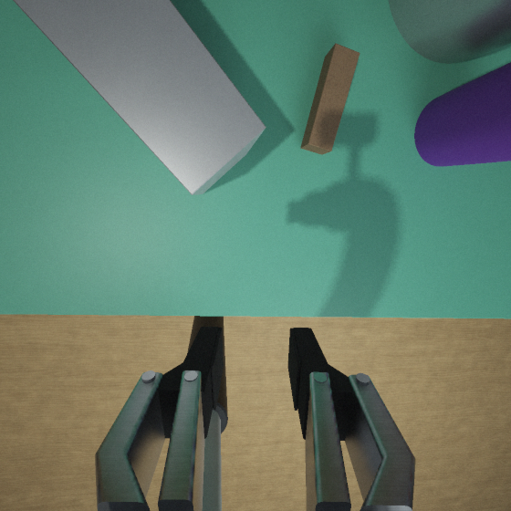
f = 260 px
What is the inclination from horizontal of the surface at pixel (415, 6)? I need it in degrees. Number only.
85
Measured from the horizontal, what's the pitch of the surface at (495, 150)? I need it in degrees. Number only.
89
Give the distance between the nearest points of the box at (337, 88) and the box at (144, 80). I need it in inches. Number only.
3.2
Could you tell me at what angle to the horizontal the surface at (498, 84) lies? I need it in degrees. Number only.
89
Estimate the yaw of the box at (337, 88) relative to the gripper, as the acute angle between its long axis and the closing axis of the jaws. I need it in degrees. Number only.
76
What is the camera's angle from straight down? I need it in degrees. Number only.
16
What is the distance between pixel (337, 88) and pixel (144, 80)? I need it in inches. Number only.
9.8
